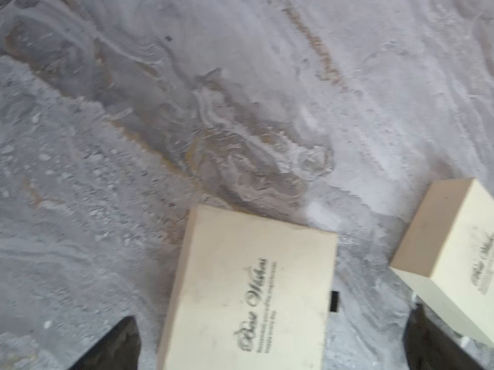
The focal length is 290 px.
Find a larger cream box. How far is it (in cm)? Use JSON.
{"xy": [246, 318], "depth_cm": 13.5}
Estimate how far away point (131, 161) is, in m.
0.158
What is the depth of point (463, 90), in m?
0.260
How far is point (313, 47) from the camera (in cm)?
20.8
